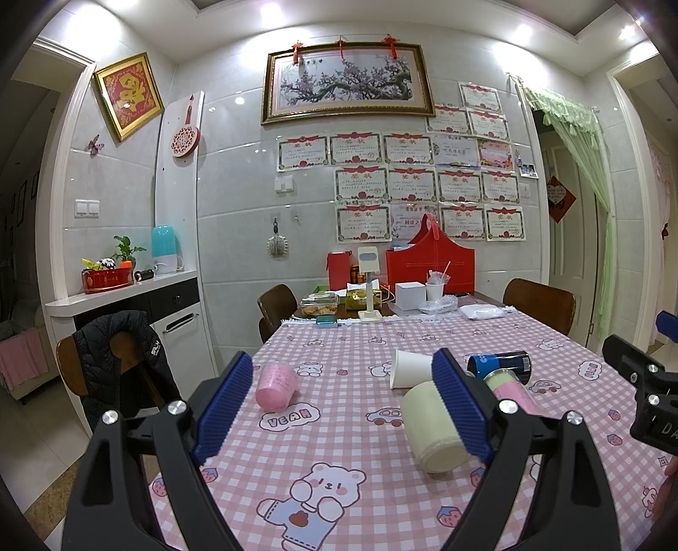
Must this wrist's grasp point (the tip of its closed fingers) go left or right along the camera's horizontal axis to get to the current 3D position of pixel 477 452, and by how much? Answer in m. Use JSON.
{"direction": "right", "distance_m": 0.045}

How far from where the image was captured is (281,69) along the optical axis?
1158 millimetres

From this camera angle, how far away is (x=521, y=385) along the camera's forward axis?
27.8cm

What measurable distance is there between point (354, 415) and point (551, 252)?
2446mm

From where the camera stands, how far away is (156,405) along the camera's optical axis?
30.33 inches

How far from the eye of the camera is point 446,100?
3.777 feet

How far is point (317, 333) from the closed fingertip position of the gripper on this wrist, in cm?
62.2

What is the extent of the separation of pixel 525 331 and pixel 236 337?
1459 millimetres

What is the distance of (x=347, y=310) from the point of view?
972 mm

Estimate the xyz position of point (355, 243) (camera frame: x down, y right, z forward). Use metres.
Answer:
(-0.209, 0.070, 1.327)

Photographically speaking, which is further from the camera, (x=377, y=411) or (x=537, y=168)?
(x=537, y=168)

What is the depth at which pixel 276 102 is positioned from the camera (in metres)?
1.20

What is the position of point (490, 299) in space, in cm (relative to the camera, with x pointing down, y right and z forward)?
(6.6, 61.7, 95.6)

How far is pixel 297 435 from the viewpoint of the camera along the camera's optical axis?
1.051 ft

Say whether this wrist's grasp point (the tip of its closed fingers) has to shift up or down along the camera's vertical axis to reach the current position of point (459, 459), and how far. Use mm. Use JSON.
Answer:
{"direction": "down", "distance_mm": 158}

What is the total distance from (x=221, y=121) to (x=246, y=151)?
31.0cm

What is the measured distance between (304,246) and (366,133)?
699 mm

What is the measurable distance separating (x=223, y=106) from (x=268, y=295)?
126.6cm

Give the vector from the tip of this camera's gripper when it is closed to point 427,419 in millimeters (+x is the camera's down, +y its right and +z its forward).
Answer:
(118, 97, 123)

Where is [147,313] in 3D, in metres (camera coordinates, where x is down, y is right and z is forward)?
(0.135, -0.886, 0.945)

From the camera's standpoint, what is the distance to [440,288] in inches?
36.81

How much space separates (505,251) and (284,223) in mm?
1251

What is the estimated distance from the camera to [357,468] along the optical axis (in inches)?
10.08

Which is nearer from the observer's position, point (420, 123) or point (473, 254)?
point (473, 254)

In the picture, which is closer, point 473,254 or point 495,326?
point 495,326

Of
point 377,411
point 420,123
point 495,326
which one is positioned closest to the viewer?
point 377,411

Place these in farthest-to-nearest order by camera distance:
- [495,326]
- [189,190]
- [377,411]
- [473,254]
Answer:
[189,190] > [473,254] > [495,326] > [377,411]
